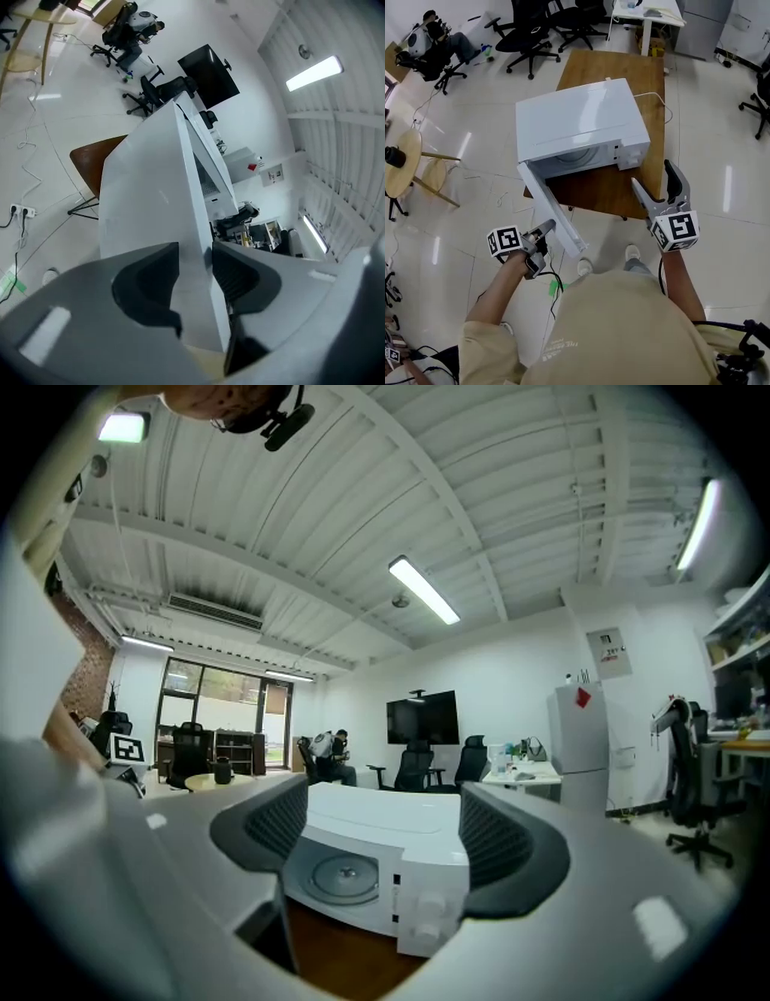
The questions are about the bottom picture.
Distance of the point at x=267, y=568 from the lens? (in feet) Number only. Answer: 5.6
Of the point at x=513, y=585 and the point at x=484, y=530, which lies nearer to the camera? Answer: point at x=484, y=530
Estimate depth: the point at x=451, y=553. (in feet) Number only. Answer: 5.9
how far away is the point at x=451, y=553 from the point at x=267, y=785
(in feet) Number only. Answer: 7.9
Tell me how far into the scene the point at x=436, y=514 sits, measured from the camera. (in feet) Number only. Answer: 4.4
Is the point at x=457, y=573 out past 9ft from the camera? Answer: Nope.
